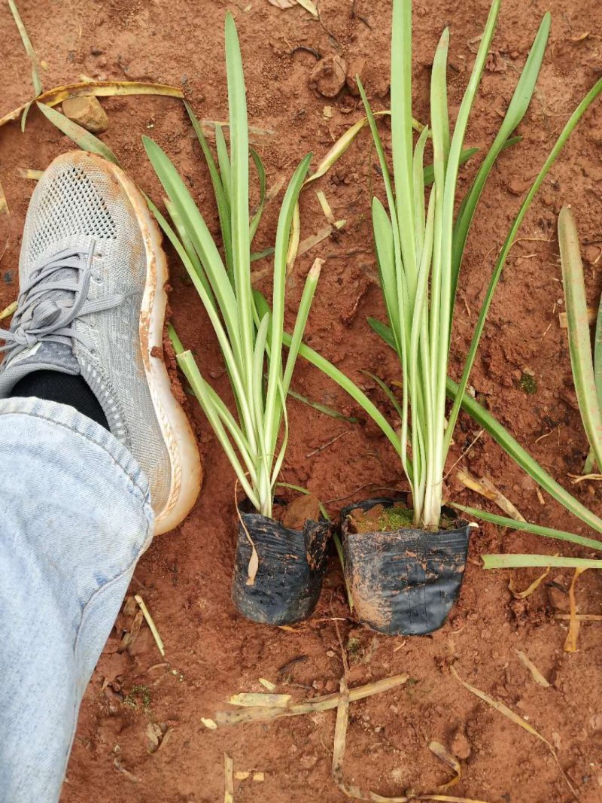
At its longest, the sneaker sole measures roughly 26.9 cm.
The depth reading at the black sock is 55.9 cm.
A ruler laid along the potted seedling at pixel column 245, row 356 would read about 41.9 cm.
